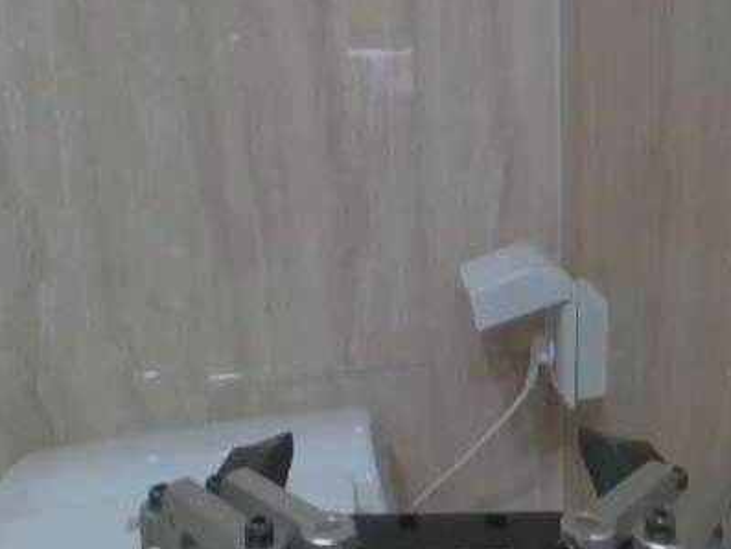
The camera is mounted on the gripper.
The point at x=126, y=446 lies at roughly 0.72 meters from the camera.
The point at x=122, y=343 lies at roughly 0.79 meters from the camera.
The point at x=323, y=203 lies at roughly 0.77 meters from the camera.
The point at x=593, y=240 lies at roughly 0.68 meters from the camera.
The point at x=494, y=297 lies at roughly 0.65 meters from the camera.
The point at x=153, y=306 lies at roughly 0.79 meters from the camera.
